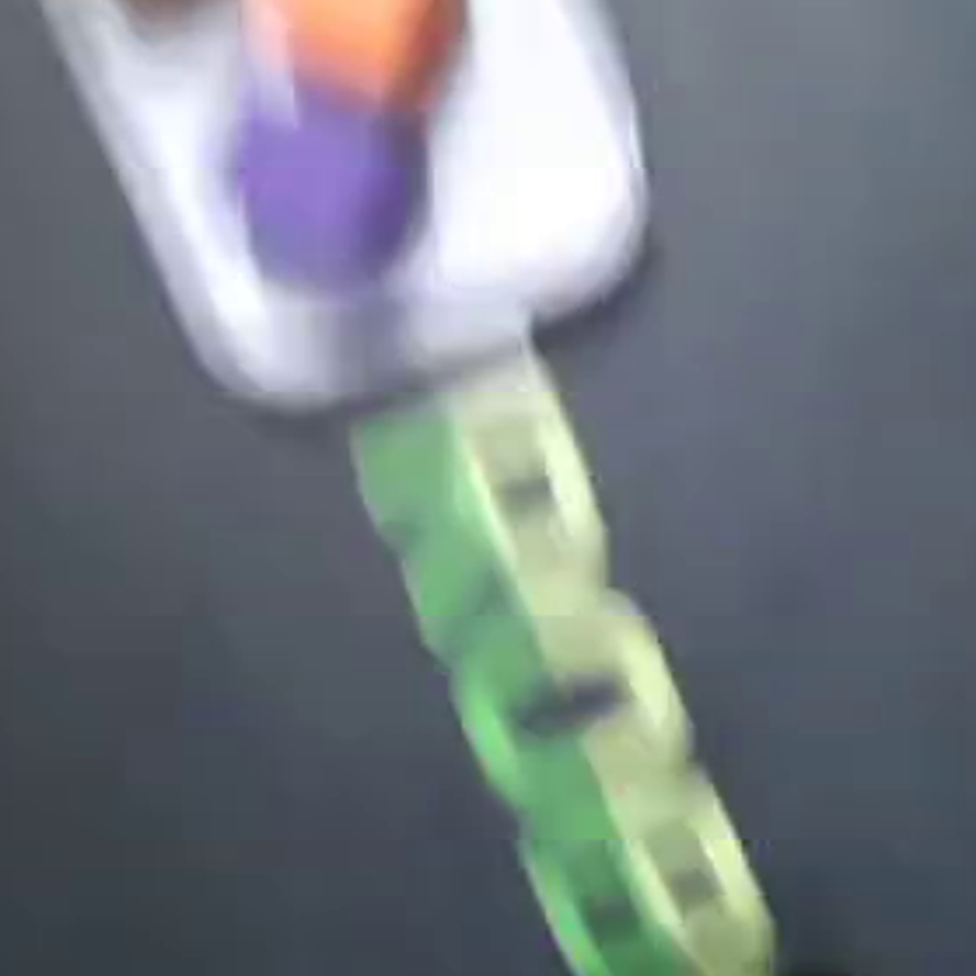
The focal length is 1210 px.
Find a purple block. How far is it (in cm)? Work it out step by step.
Pixel: (330, 173)
Edge pixels: (232, 171), (417, 208)
Size in pixels = sqrt((417 - 232)^2 + (208 - 171)^2) = 189 px
True size ≈ 3.2 cm
Depth = focal length * true size / size in pixels = 1210 * 3.2 / 189 = 20.5 cm
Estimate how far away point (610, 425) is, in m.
0.227
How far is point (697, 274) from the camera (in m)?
0.221
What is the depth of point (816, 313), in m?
0.222
